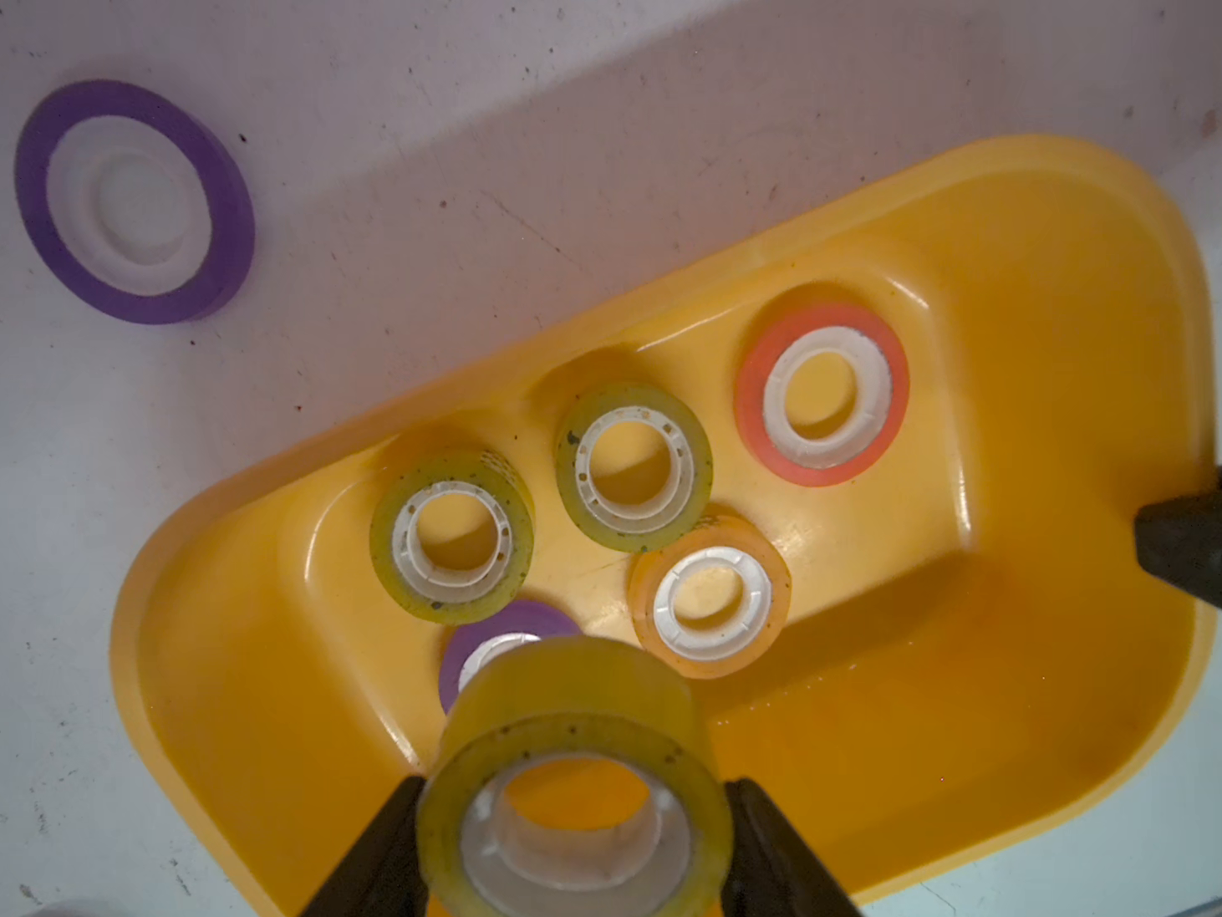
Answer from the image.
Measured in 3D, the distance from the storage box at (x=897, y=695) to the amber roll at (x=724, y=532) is 0.081 metres.
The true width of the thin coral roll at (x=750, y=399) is 0.053 metres.
